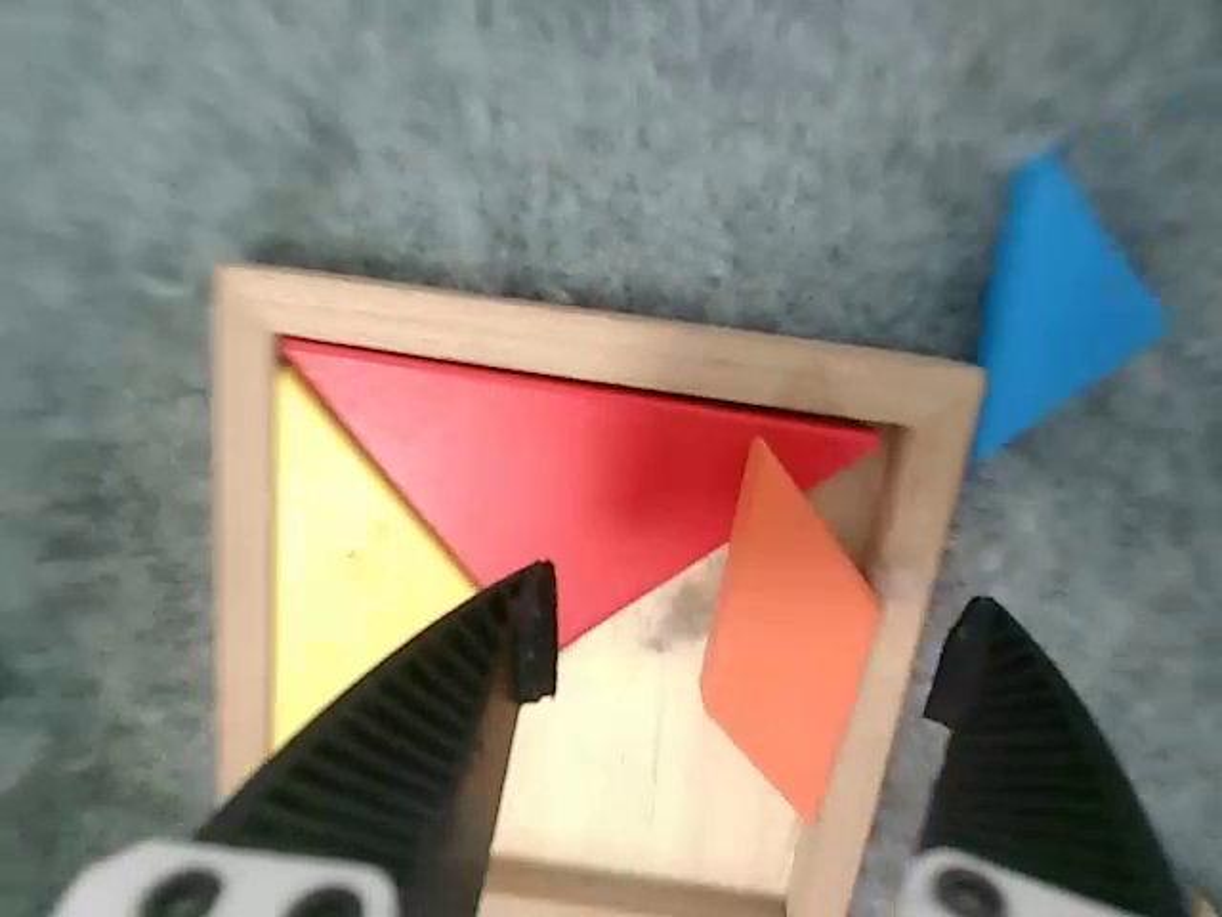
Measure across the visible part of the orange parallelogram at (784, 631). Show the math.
Actual size ≈ 2.7 cm
Edge pixels: (712, 615), (869, 650)
Size in pixels = √((869 − 712)² + (650 − 615)²) = 161 px
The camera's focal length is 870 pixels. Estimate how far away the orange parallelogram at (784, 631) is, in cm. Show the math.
Distance = focal length × actual size ÷ size in pixels = 870 × 2.7 ÷ 161 = 14.6 cm
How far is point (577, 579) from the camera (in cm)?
14.5
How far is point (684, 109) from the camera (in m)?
0.13
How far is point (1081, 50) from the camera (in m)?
0.13
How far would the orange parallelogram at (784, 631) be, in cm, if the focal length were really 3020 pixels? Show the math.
Distance = focal length × actual size ÷ size in pixels = 3020 × 2.7 ÷ 161 = 50.6 cm
